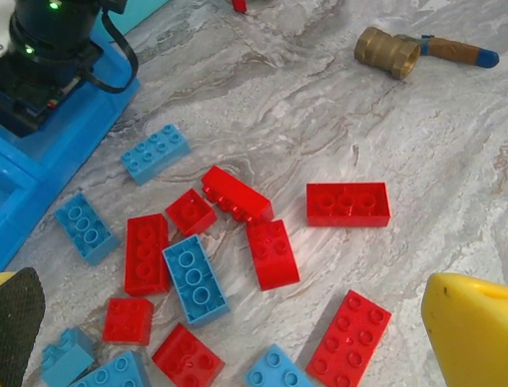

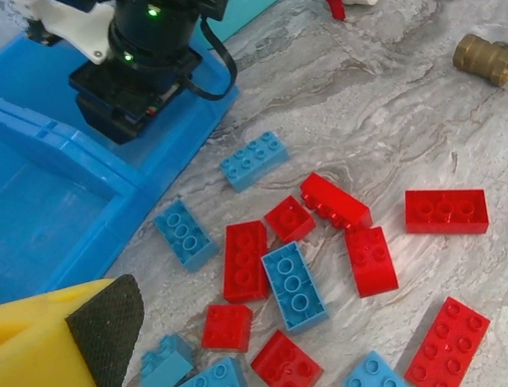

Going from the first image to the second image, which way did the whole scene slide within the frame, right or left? right
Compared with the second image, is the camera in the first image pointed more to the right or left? right
